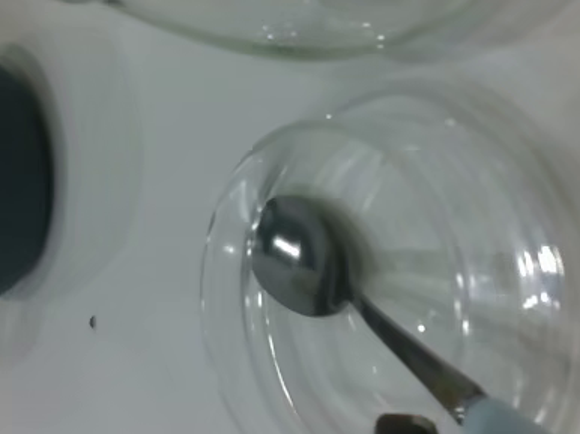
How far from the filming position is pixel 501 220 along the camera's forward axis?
0.171 m

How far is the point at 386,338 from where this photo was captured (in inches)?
7.47

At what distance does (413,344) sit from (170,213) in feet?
0.303

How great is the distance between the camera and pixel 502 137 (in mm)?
171

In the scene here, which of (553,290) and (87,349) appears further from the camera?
(87,349)

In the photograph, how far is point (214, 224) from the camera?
0.775ft

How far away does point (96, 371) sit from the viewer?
28.5 centimetres

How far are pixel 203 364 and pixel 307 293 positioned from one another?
0.052 metres

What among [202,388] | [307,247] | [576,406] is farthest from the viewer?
[202,388]

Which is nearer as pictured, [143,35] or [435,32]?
[435,32]

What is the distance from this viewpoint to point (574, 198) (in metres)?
0.160

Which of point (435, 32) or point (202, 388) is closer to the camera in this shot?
point (435, 32)

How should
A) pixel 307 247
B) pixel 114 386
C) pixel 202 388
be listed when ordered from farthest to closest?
pixel 114 386, pixel 202 388, pixel 307 247

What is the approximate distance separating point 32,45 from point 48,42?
0.042ft

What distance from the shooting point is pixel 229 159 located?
0.231 m

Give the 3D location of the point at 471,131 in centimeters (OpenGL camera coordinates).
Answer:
(3.4, 1.6, -17.6)

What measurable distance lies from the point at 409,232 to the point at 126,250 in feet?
0.362

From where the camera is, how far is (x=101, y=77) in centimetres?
27.7

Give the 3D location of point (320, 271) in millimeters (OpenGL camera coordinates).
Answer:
(7, -12, -201)

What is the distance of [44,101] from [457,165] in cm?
17.4

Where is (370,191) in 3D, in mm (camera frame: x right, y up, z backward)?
(17, 5, -194)

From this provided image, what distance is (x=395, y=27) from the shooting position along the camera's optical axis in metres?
0.189

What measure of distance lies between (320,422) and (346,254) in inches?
1.60
